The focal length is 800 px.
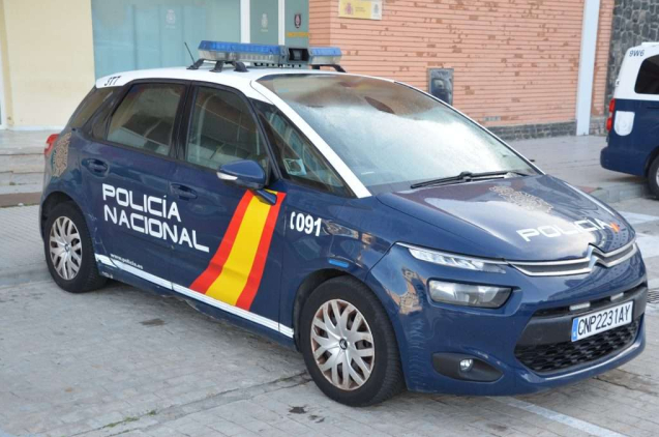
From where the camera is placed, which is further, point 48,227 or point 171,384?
point 48,227

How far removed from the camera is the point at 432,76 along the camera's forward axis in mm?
15069

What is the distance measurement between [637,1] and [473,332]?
17.2 meters

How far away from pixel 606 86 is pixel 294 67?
14.6 meters

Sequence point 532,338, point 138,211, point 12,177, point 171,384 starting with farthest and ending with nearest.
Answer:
point 12,177
point 138,211
point 171,384
point 532,338

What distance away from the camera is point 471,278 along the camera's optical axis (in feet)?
12.2

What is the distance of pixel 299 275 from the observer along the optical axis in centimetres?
428

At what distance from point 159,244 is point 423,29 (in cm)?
1067

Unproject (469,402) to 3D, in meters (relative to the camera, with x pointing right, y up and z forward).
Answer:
(0.74, -0.98, 4.28)

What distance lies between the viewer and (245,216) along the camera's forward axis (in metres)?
4.57

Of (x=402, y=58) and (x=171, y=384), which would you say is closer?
(x=171, y=384)

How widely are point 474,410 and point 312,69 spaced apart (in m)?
2.60

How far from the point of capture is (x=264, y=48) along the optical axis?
18.2ft

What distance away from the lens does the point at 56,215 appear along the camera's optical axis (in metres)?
6.03

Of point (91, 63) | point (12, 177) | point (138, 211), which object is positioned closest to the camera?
point (138, 211)

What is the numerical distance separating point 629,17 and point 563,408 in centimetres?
1651

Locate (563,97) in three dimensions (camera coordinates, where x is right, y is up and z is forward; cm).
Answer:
(520, 268, 1784)

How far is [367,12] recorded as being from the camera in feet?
45.0

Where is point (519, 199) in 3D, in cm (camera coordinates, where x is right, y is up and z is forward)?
(103, 10, 433)

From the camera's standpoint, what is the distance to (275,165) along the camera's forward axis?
15.0 feet

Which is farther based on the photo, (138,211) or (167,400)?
(138,211)

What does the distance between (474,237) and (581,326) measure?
0.69 meters

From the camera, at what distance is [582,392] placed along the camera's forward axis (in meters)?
4.37
